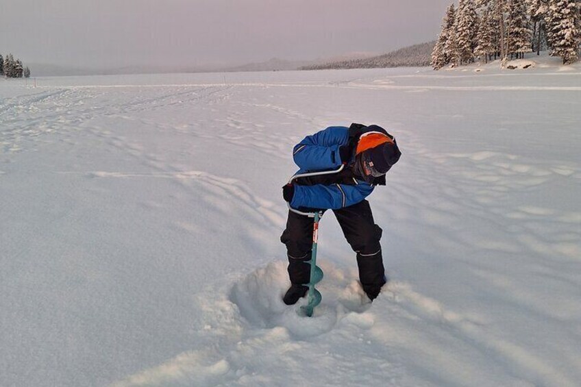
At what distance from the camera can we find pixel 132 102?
56.2 ft

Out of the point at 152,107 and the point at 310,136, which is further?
the point at 152,107

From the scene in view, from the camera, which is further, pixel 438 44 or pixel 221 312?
pixel 438 44

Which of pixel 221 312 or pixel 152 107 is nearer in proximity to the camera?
pixel 221 312

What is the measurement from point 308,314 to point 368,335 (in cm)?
48

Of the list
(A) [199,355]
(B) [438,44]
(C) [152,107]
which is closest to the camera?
(A) [199,355]

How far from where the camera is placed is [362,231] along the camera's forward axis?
2.55m

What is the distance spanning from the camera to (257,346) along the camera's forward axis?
2.16 m

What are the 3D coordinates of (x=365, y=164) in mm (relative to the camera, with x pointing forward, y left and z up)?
(2240, -461, 181)

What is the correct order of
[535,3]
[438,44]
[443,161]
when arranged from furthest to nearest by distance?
1. [438,44]
2. [535,3]
3. [443,161]

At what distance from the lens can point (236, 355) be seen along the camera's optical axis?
2.11 m

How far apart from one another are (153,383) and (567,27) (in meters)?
40.0

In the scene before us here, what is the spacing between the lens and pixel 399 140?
798 cm

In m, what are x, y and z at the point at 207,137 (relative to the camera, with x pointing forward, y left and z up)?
(8.68, 1.98, 1.34)

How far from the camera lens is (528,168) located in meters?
5.40

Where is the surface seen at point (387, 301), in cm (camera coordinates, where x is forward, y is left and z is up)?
(252, -67, -75)

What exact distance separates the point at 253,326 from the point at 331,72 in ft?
210

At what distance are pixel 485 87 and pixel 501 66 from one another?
18.7m

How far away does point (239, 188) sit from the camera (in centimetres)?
515

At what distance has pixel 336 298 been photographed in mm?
2762

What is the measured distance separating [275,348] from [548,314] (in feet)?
5.74

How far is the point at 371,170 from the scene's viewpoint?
2.24 metres

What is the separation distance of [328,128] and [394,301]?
1286 mm
